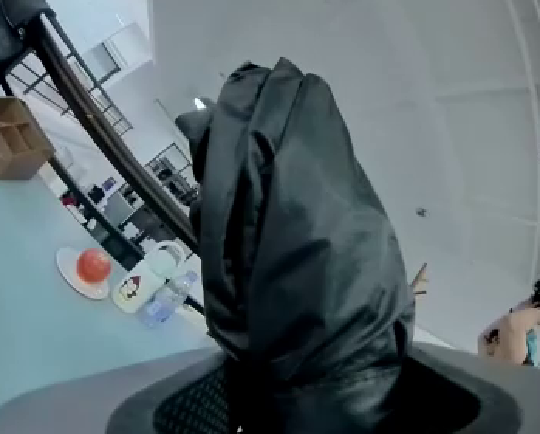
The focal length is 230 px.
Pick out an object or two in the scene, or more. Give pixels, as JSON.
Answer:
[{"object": "umbrella", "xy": [296, 258]}]

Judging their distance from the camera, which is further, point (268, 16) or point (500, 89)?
point (268, 16)

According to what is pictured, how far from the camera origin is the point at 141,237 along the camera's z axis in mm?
7486

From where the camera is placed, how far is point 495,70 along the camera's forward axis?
1291 mm

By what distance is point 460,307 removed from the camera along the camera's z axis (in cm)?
264.3

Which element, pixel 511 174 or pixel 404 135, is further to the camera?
pixel 404 135

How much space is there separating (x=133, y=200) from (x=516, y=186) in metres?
9.244

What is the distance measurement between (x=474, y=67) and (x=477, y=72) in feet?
0.176

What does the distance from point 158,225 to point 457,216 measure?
7.811 meters

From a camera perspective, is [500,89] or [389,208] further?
[389,208]

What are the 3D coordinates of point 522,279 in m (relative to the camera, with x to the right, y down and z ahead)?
(3.571, 0.885, 2.068)

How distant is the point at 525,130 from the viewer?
1326mm

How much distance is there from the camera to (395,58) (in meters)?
2.119

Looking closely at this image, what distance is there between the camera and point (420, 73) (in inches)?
78.77

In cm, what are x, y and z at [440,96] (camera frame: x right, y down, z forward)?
(177.9, -137.2, 197.1)

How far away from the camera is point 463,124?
1916 mm

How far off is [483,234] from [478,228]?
12.7 cm

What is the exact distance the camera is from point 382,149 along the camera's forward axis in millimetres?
3227
